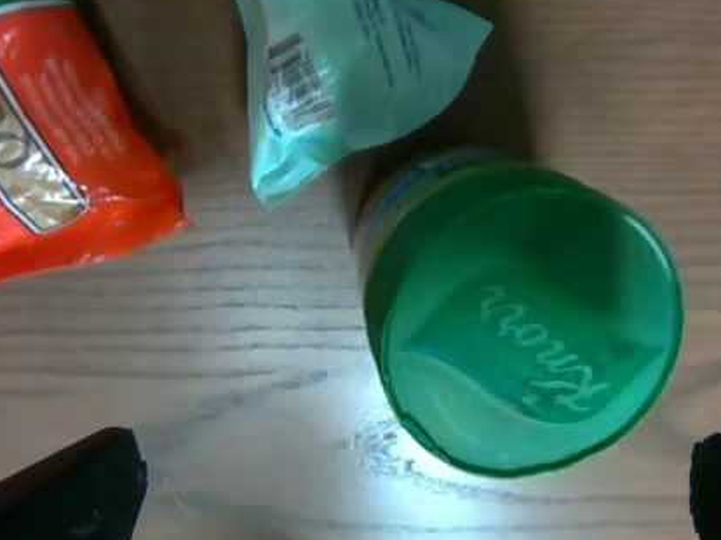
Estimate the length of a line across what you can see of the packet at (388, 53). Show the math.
Physical size ≈ 6.5 cm
Edges: (249, 75), (485, 38)
Size in the image = √((485 - 249)² + (75 - 38)²) = 239 px
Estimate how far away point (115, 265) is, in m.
0.18
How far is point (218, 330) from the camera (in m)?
0.19
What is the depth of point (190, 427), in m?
0.20
